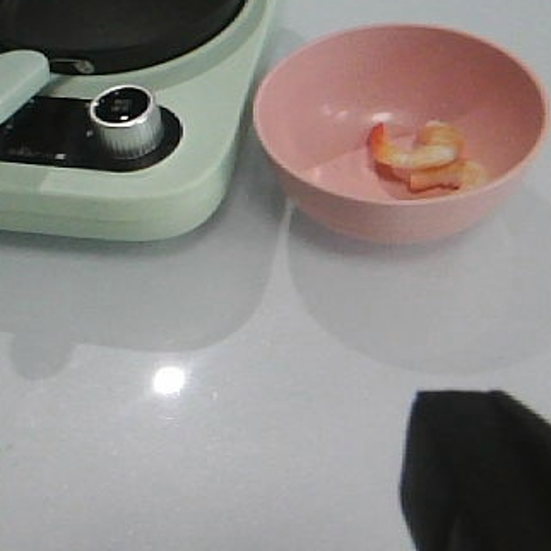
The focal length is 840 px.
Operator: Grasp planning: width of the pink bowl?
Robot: 0.125 m
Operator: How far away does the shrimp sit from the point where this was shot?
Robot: 0.408 m
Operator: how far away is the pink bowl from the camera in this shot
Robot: 0.350 m
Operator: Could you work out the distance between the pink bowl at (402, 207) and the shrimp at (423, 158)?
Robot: 0.068 m
